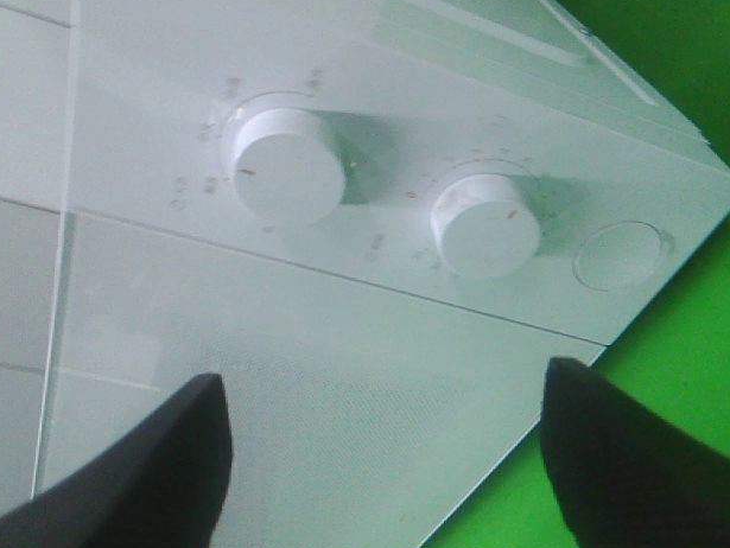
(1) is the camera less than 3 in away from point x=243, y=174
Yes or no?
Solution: no
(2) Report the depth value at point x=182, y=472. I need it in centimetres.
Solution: Maybe 9.8 cm.
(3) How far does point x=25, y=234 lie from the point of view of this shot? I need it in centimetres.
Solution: I'd say 43.1 cm.
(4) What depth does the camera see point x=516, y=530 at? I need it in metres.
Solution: The camera is 0.302 m from point x=516, y=530.
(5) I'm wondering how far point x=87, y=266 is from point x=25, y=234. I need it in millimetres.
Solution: Just about 252 mm.
